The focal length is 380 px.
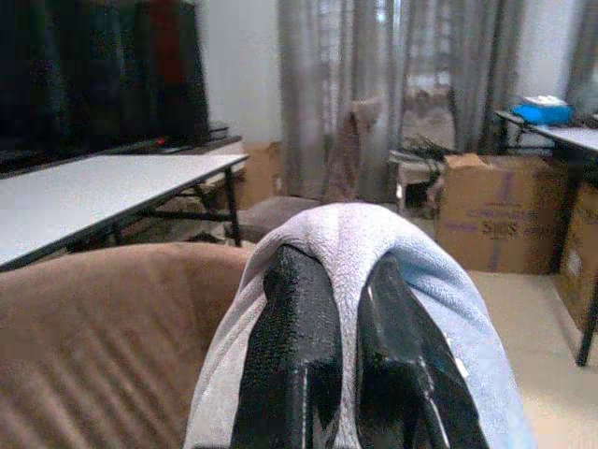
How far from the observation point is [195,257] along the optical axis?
65.6 cm

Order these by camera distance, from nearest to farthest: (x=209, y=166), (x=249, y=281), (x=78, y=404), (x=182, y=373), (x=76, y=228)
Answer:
1. (x=249, y=281)
2. (x=78, y=404)
3. (x=182, y=373)
4. (x=76, y=228)
5. (x=209, y=166)

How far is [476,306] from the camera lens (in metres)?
0.112

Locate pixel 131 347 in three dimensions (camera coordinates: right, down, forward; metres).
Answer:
(-0.247, 0.179, 0.552)

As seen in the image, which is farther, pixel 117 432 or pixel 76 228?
pixel 76 228

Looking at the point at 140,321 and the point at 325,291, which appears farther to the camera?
the point at 140,321

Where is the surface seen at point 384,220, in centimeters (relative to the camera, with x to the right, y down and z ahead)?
(2.0, -0.1, 9.4)

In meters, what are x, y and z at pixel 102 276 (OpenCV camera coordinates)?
(-0.300, 0.079, 0.574)

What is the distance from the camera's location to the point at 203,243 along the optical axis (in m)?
0.701

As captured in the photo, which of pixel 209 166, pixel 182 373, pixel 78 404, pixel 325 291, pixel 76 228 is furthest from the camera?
pixel 209 166

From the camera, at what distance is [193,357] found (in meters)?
0.599

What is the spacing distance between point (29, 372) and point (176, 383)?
189mm

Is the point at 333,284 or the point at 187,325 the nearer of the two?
the point at 333,284

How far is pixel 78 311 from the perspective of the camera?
20.91 inches

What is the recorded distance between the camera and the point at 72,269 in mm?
569

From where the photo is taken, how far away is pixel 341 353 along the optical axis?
2.50 inches

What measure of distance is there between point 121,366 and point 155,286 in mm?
123

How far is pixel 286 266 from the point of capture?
0.076 m

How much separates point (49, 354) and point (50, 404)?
0.195 ft

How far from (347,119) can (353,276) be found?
3.967ft

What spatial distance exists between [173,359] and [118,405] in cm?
9.2

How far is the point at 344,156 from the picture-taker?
1.274m

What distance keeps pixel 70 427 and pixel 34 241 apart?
367 mm
